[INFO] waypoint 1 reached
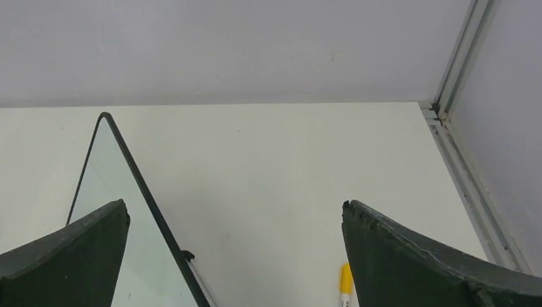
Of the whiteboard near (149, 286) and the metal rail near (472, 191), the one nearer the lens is the whiteboard.
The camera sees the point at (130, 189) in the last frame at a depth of 32.6 cm.
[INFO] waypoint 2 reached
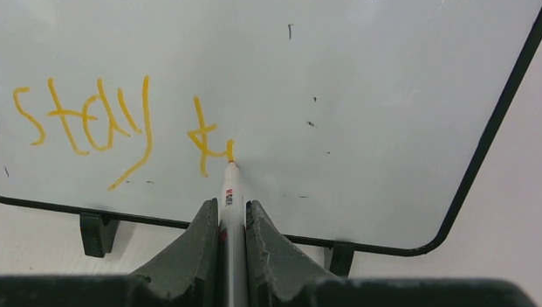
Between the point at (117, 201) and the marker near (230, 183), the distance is 10.7 cm.
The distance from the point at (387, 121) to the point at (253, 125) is 7.4 cm.
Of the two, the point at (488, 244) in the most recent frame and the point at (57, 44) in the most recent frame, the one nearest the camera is the point at (57, 44) in the most recent frame.
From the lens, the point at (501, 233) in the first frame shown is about 54.4 cm away.
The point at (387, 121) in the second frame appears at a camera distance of 21.3 cm.
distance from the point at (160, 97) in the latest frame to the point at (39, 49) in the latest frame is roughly 7.1 cm
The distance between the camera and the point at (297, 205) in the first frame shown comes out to 54.6 cm.
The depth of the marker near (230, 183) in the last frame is 18.2 cm.
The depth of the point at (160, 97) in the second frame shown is 20.9 cm.
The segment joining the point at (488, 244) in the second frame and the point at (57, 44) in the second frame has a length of 30.9 cm.
